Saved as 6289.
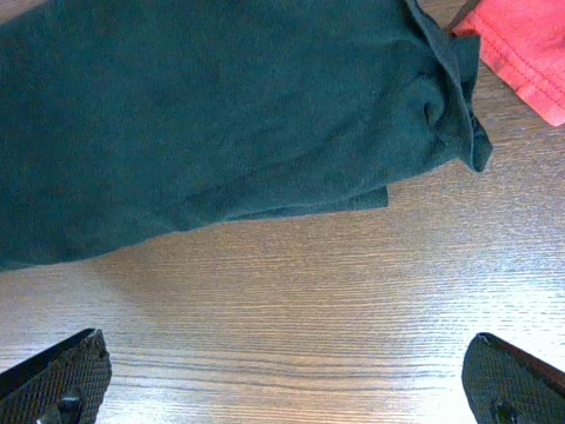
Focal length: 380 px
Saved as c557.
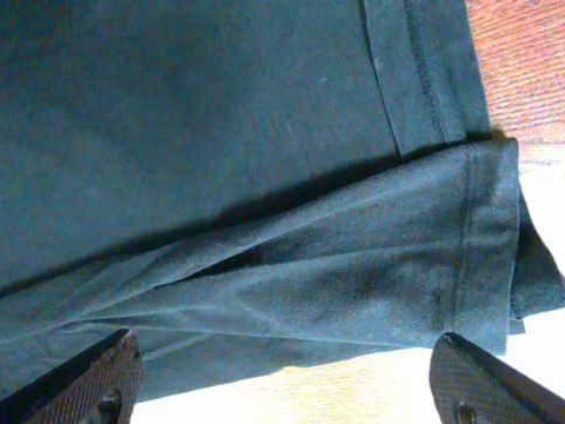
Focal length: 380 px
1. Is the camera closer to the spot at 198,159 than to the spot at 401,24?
No
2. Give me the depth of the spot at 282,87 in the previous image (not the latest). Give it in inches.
9.7
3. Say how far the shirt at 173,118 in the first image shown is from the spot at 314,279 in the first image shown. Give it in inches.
6.0
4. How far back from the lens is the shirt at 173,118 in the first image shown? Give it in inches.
10.6
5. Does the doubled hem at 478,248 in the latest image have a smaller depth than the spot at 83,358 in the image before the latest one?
No
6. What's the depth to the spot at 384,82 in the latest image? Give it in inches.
7.9
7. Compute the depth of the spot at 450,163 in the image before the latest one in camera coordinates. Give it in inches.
9.6
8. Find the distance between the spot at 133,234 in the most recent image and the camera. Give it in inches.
9.8
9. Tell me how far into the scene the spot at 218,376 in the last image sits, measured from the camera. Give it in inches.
10.2
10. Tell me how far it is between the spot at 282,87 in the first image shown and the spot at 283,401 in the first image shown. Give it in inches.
9.2
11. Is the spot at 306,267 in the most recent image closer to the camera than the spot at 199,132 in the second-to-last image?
Yes
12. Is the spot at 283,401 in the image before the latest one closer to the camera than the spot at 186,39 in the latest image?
No
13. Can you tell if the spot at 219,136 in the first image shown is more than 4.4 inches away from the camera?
Yes
